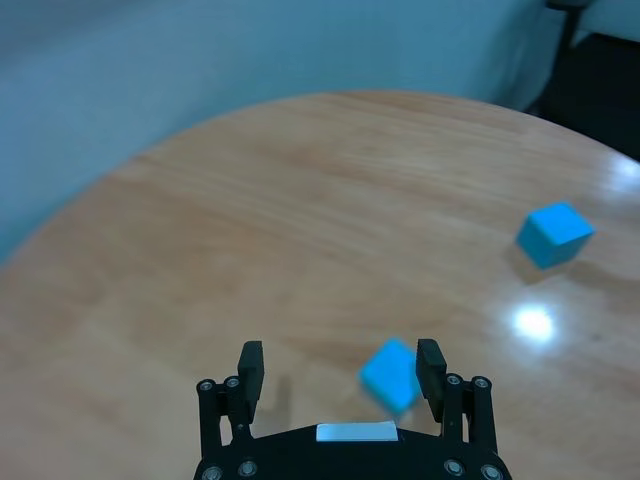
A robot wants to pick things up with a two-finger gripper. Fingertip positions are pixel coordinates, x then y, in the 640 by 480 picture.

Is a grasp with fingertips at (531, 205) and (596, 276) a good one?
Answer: Yes

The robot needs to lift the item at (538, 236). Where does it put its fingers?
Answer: [[518, 206], [588, 283]]

